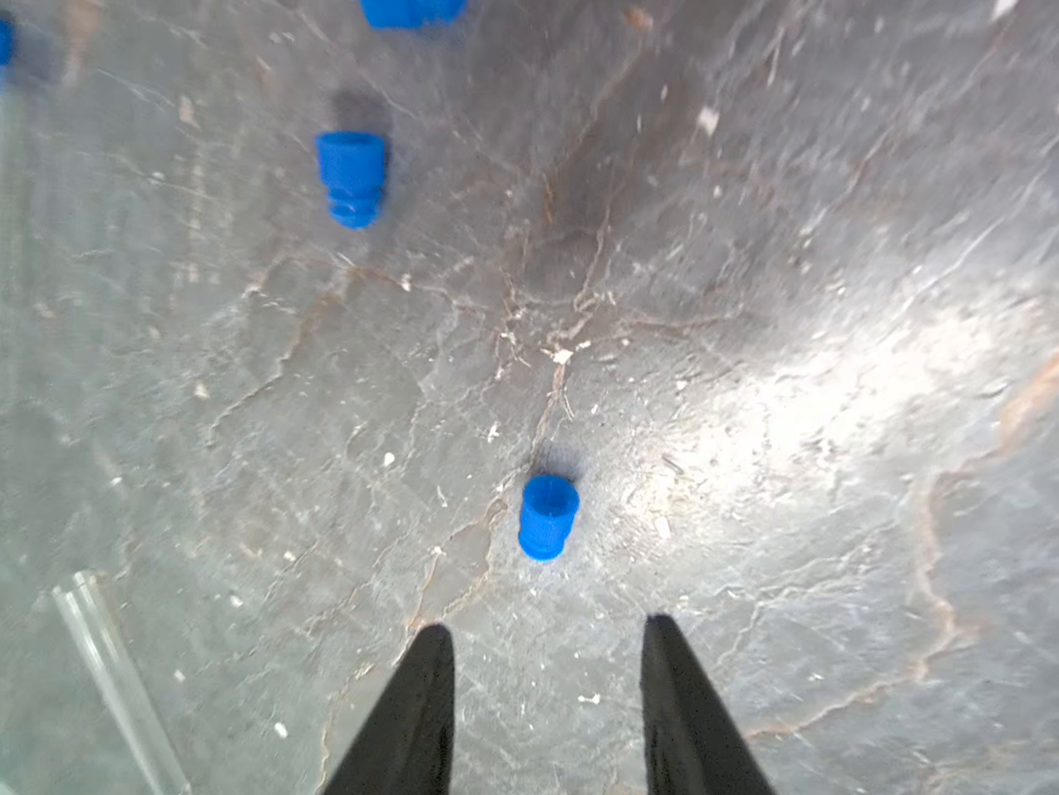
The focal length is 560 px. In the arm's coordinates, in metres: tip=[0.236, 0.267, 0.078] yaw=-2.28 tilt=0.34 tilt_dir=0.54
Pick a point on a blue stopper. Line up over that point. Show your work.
Blue stopper: at (547, 516)
Going straight down, the gripper lands at: (625, 458)
Gap right in the image ≈ -0.019 m
Gap up in the image ≈ -0.015 m
Image right, in the arm's axes = (cos(yaw), sin(yaw)) = (cos(-2.28), sin(-2.28)) = (-0.651, -0.759)
Image up, in the arm's axes = (-sin(yaw), cos(yaw)) = (0.759, -0.651)
Move = gap right × image right + gap up × image up = -0.019 × (-0.651, -0.759) + (-0.015) × (0.759, -0.651) = (0.001, 0.024) m
Goal = tip + move = (0.236, 0.267) + (0.001, 0.024) = (0.237, 0.291) m
Length of the move = √(0.001² + 0.024²) = 0.024 m
Lined up to begin with (within 0.02 m)? 0.024 ≥ 0.02, so no
